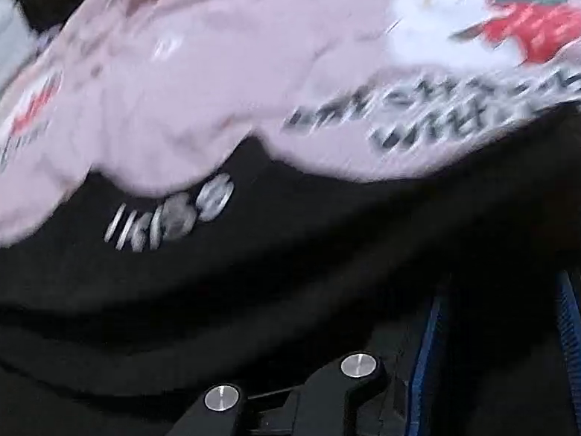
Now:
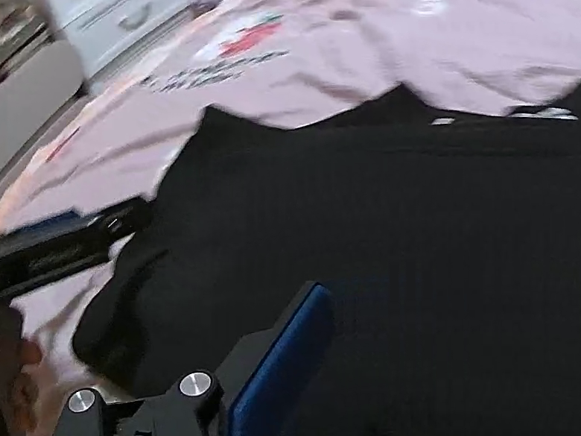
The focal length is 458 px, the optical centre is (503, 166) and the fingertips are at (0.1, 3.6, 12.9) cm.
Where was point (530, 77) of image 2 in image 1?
[223, 130]
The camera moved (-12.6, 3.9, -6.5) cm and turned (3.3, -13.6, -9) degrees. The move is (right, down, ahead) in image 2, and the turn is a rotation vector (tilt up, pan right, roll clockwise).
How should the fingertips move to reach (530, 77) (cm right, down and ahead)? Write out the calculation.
In image 1: (223, 130)
Lens distortion: too large to triangulate
Depth by eye ≈ 34.4 cm
Right of the camera = (x - centre x) * depth / focal length = (530 - 503) * 34.4 / 458 = 2.0 cm
Down from the camera = (y - centre y) * depth / focal length = (77 - 166) * 34.4 / 458 = -6.7 cm
From the fingertips = (right, down, depth) - fingertips = (2.0, -6.7, 34.4) - (0.1, 3.6, 12.9) = (1.9, -10.3, 21.5) cm
Would the fingertips close on that exact spot? no
